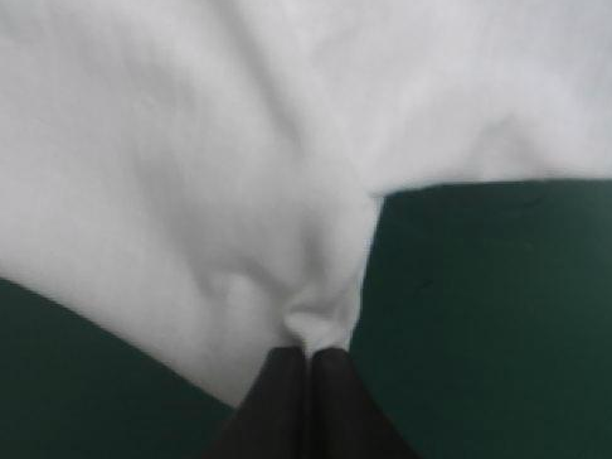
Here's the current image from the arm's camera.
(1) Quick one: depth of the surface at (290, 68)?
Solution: About 132 mm from the camera.
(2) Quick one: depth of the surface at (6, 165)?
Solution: About 154 mm from the camera.
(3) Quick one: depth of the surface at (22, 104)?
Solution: About 149 mm from the camera.
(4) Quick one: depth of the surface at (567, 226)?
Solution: About 144 mm from the camera.
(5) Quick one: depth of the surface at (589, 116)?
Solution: About 131 mm from the camera.
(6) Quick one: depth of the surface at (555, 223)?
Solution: About 144 mm from the camera.
